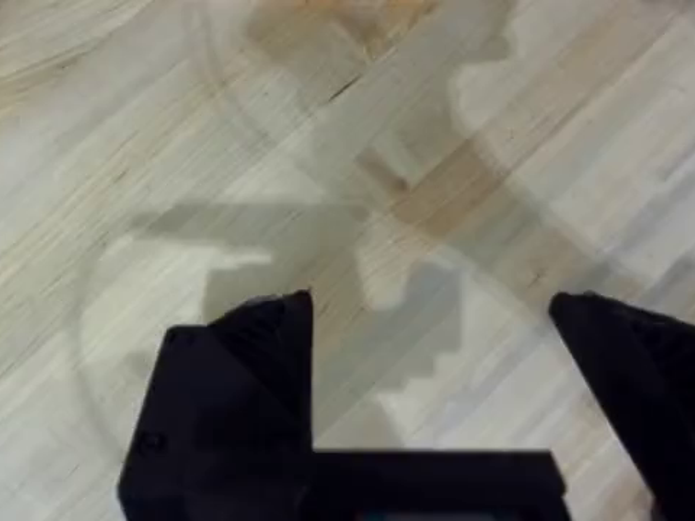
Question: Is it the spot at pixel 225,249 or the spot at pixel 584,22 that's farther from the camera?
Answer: The spot at pixel 584,22.

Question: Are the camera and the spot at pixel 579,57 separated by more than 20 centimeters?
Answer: Yes.

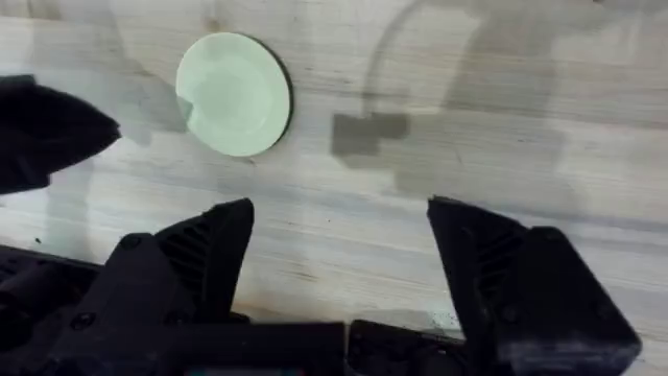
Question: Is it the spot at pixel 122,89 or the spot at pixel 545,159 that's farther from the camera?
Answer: The spot at pixel 122,89.

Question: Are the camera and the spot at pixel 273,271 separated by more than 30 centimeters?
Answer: Yes.

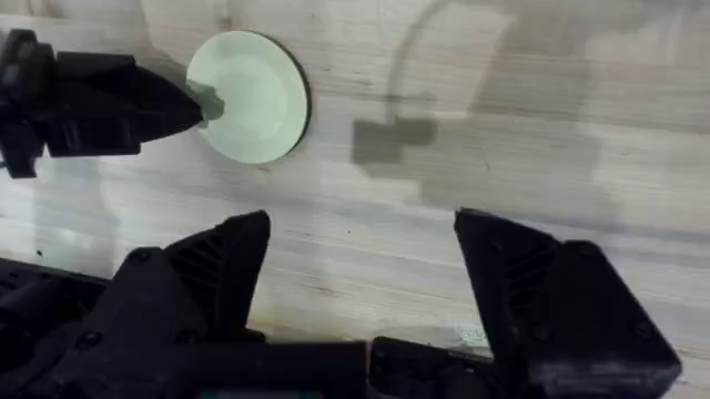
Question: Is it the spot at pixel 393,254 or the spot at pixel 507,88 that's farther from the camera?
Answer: The spot at pixel 393,254.

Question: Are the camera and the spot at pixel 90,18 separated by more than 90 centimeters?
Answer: No.

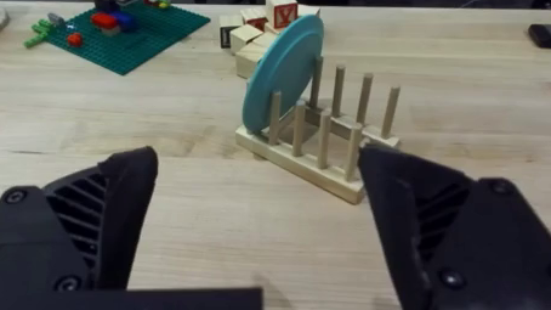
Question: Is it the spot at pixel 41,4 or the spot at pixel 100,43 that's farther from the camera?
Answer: The spot at pixel 41,4.

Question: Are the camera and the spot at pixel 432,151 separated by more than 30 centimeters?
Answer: Yes.

